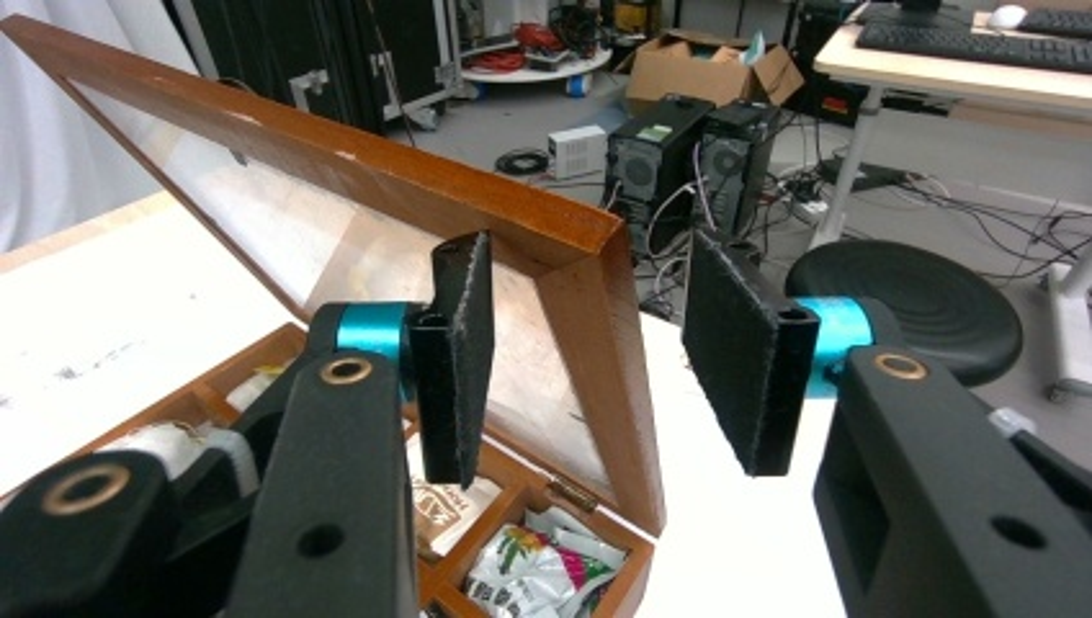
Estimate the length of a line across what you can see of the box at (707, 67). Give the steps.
Physical span ≈ 68.4 cm
Opposite edges: (629, 73), (791, 62)
Apparent span = sqrt((791 - 629)^2 + (73 - 62)^2) = 162 px
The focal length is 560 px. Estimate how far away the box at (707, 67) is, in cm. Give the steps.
Distance = focal length * physical span / apparent span = 560 * 68.4 / 162 = 236.4 cm
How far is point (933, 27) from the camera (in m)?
1.149
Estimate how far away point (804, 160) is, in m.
2.175
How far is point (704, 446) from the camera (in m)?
0.338
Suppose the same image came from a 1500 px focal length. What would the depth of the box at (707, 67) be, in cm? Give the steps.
Distance = focal length * physical span / apparent span = 1500 * 68.4 / 162 = 633.3 cm
